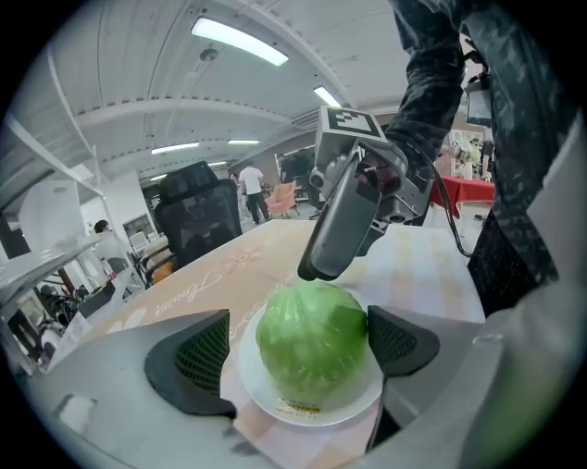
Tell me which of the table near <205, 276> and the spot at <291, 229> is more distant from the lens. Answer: The spot at <291, 229>
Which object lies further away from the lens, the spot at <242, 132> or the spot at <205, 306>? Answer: The spot at <242, 132>
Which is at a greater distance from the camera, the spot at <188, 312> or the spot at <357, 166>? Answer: The spot at <188, 312>
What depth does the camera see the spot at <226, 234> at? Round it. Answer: 0.80 m
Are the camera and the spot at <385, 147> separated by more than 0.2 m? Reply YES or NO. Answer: NO
